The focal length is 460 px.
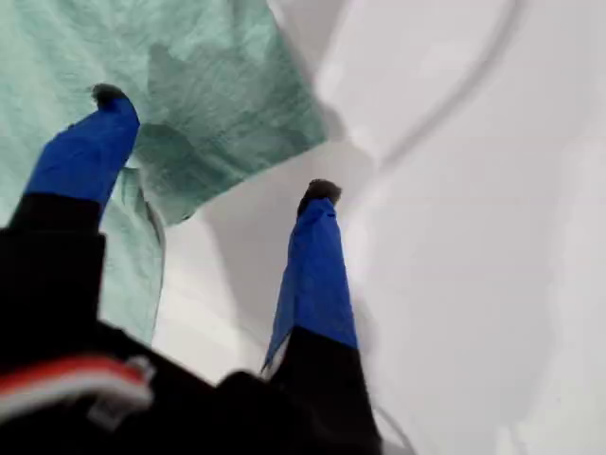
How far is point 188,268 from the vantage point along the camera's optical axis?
23.9 centimetres

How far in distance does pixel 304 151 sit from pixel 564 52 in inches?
3.74

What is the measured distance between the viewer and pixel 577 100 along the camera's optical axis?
158mm

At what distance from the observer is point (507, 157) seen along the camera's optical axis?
17.2cm

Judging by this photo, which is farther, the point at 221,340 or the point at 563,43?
the point at 221,340

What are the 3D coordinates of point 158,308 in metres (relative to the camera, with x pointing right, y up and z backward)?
(-0.079, -0.045, -0.259)

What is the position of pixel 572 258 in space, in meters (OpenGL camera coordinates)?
(0.108, -0.012, -0.186)

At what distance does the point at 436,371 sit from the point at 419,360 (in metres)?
0.010

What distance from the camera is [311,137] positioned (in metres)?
0.185

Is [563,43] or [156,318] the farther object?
[156,318]

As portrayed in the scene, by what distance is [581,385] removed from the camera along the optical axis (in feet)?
0.709

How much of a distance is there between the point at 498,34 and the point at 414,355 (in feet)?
0.489

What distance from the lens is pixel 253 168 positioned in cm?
19.7

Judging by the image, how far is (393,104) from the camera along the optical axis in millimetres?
172

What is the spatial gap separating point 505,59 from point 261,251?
0.419 feet

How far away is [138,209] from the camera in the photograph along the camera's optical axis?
224 millimetres

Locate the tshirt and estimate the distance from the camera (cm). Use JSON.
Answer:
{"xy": [189, 84], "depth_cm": 18.5}

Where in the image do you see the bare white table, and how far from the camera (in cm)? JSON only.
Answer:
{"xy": [454, 237], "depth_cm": 19.3}

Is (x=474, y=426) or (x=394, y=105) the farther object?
(x=474, y=426)
